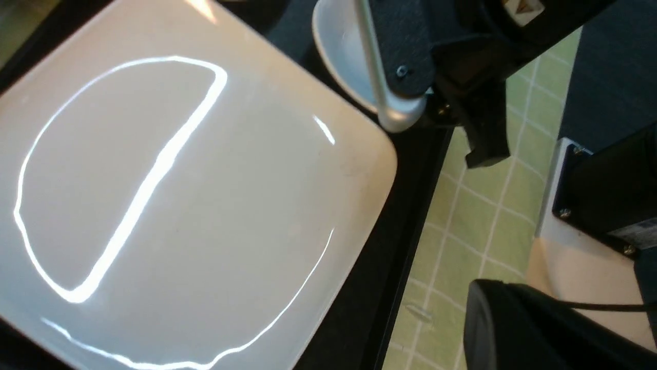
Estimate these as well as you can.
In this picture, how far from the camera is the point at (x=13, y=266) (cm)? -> The point at (x=13, y=266) sits about 26.8 centimeters away.
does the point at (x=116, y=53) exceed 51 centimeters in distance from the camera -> no
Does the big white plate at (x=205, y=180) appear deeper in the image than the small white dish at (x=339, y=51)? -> no
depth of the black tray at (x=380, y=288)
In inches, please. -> Close to 13.1 inches.
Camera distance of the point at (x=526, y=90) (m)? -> About 0.447 meters.
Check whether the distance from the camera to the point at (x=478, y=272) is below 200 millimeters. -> no
